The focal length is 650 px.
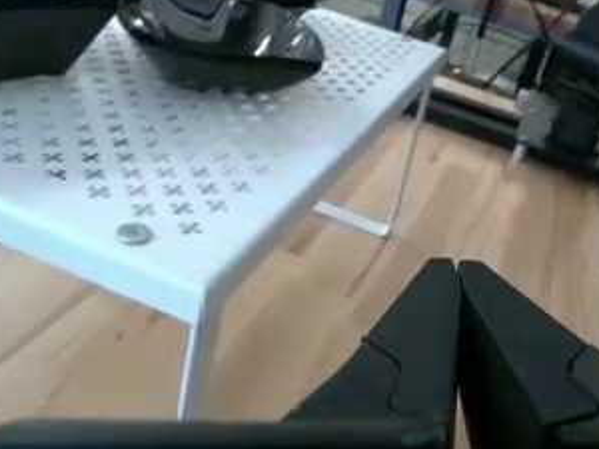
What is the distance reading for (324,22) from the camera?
426 millimetres

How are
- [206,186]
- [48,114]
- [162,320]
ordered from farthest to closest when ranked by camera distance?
1. [162,320]
2. [48,114]
3. [206,186]

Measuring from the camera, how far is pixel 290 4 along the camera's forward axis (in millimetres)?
386

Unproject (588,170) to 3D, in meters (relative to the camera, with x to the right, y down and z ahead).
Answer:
(0.317, -0.059, 0.671)

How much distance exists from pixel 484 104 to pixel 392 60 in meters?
0.419

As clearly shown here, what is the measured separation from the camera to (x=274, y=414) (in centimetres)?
34.8

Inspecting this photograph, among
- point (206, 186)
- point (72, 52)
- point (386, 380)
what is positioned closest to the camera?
point (386, 380)

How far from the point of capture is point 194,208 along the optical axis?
21.1cm

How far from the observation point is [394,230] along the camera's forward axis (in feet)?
1.704

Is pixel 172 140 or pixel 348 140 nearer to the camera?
pixel 172 140

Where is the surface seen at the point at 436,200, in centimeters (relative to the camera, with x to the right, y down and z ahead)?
(12.4, -2.2, 57.5)

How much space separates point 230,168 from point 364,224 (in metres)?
0.290

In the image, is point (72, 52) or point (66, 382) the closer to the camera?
point (72, 52)

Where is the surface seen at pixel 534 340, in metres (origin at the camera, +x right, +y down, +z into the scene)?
(0.027, 0.014, 0.073)

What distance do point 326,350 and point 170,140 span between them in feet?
0.625

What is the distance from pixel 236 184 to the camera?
0.229 metres

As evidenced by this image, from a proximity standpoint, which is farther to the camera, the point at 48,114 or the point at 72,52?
the point at 72,52

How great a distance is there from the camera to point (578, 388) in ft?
0.202

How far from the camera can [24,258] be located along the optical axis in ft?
1.379

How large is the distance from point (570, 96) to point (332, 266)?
1.254ft

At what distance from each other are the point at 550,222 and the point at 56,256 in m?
0.489

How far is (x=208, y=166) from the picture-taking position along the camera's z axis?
23.6cm

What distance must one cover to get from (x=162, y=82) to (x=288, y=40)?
0.058 meters
